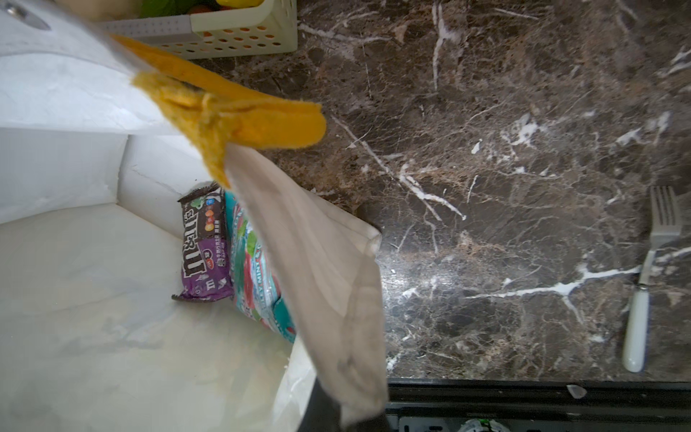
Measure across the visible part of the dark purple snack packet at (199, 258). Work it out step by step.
Actual size ~ 11.0 cm
Edges: (193, 190), (203, 302)
Size in pixels = sqrt((203 - 193)**2 + (302 - 190)**2) = 112 px
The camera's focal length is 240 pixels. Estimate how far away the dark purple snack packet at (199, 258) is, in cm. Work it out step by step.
Depth = focal length * actual size / size in pixels = 240 * 11.0 / 112 = 23.6 cm
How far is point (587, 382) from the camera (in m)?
0.28
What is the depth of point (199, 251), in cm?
24.2
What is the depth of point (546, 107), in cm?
23.3
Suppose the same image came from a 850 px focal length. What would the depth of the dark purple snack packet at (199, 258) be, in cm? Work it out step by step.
Depth = focal length * actual size / size in pixels = 850 * 11.0 / 112 = 83.5 cm
